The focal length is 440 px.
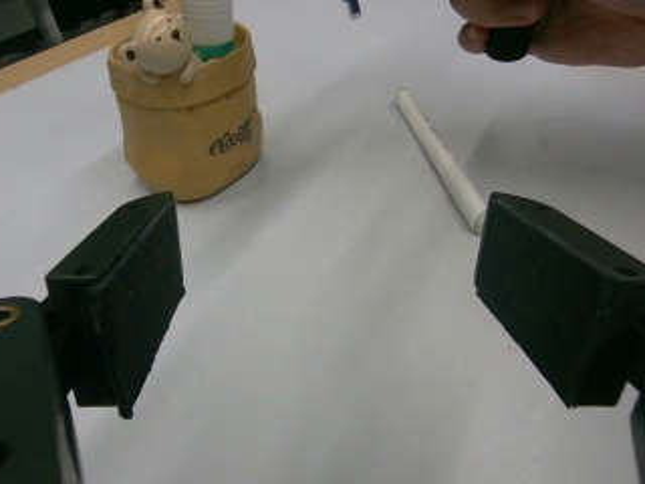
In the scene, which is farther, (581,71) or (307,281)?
(581,71)

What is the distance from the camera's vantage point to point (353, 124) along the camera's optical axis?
0.32 meters

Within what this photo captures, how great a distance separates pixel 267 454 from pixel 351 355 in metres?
0.05

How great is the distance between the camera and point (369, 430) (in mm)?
168

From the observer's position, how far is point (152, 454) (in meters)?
0.16

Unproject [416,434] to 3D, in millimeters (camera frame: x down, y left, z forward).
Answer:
(73, -35, 167)

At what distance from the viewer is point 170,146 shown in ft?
0.76

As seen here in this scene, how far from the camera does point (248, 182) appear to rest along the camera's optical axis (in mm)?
272

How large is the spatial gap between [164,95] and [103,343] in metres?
0.17

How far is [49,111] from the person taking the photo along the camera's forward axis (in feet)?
1.08

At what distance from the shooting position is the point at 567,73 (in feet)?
1.22

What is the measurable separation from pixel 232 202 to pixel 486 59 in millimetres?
275

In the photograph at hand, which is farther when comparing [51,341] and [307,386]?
[307,386]

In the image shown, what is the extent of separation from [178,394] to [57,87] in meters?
0.31

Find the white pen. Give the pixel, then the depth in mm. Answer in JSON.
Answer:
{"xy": [442, 158], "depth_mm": 271}

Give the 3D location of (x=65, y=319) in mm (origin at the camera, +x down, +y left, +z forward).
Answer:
(13, 44, 71)

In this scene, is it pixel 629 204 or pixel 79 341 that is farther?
pixel 629 204

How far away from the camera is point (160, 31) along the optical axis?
0.610 feet
